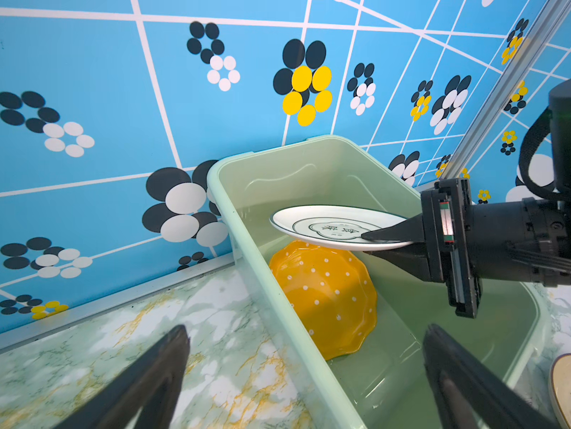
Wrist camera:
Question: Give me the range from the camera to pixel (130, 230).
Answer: 36.7 cm

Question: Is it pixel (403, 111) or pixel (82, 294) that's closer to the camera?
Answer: pixel (82, 294)

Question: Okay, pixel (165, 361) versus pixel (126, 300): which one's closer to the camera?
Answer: pixel (165, 361)

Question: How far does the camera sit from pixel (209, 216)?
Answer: 41.7 cm

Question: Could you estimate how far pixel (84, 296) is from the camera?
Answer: 40.3 cm

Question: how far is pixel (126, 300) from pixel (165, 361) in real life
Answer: 38.3 cm

